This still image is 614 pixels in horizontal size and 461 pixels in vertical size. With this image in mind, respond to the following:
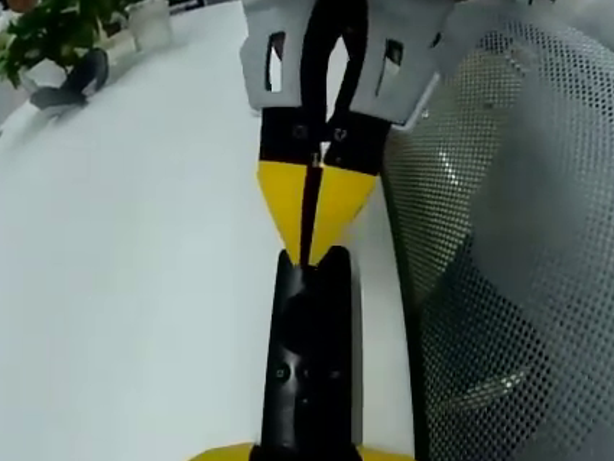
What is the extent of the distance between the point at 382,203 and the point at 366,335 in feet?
0.307

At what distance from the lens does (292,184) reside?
12.5 cm

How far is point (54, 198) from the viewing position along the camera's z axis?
9.58 inches

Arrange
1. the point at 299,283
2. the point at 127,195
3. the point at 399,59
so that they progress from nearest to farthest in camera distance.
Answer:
the point at 399,59, the point at 299,283, the point at 127,195

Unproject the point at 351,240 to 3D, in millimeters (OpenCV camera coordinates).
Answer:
(27, 6, 184)

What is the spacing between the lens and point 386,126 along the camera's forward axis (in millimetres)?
111

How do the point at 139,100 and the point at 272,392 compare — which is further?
the point at 139,100

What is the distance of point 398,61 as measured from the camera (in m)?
0.105

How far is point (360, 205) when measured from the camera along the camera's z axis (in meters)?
0.123

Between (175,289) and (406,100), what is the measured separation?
156mm

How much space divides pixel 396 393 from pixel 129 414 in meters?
0.142

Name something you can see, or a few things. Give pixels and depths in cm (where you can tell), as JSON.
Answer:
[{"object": "white table", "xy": [91, 354], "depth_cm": 14.2}, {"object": "grey mesh chair", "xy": [555, 283]}, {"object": "remote", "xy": [307, 399], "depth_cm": 10.7}]

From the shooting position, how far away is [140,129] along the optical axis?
0.983 ft

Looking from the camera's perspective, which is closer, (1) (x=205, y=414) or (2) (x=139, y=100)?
(1) (x=205, y=414)

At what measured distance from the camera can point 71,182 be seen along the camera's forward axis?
255 millimetres

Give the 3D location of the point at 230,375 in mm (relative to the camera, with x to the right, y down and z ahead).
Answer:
(-39, 71, 137)

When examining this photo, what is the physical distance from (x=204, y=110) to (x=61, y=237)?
0.194 meters

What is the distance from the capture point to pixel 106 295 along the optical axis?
16.8cm
